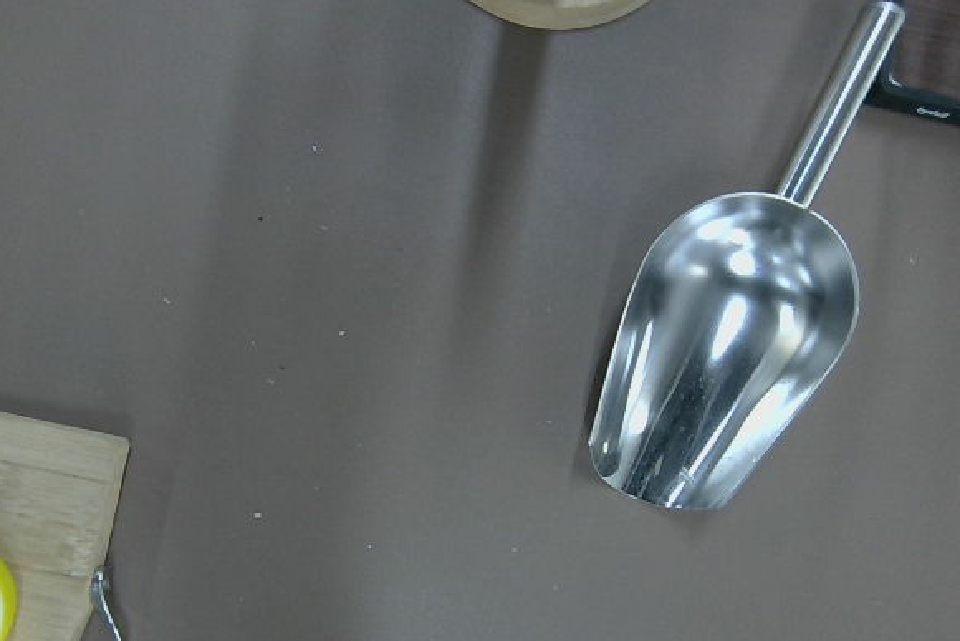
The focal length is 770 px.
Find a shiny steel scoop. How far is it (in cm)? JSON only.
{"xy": [740, 310], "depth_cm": 34.4}
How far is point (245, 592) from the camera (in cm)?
36.4
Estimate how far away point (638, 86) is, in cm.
37.9
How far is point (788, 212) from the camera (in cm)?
33.6
